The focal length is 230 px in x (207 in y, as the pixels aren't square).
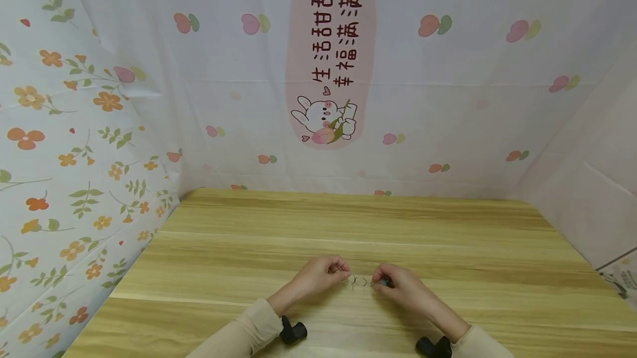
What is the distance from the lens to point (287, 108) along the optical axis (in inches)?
20.25

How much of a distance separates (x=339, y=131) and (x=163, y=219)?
1.673 feet

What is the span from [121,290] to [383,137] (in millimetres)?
647

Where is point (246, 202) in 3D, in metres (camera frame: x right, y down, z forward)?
(-0.195, 0.074, 0.667)

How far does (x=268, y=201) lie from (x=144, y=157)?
318mm

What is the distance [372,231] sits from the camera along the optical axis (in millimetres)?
584

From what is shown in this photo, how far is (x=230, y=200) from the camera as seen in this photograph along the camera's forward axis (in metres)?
0.675

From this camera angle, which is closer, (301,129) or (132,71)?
(132,71)

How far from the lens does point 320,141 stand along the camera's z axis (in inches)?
22.49

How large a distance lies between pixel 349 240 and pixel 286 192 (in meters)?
0.255

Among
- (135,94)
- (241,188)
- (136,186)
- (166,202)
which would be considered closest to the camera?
(135,94)

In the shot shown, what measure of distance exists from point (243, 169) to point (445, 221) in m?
0.561

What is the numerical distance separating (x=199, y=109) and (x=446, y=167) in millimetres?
620

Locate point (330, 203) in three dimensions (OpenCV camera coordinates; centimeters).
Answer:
(4.3, 7.5, 66.6)

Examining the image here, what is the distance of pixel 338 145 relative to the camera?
0.575 m

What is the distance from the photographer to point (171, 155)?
0.559 m

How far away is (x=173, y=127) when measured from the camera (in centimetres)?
53.1

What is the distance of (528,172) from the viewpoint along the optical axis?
600mm

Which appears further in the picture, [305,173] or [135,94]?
[305,173]

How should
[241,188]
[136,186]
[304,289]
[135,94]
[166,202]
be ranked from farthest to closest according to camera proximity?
1. [241,188]
2. [166,202]
3. [136,186]
4. [135,94]
5. [304,289]

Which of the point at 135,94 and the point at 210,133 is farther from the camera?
the point at 210,133

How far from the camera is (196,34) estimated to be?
0.427m

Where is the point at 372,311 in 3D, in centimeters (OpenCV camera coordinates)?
(10.5, 26.8, 42.9)
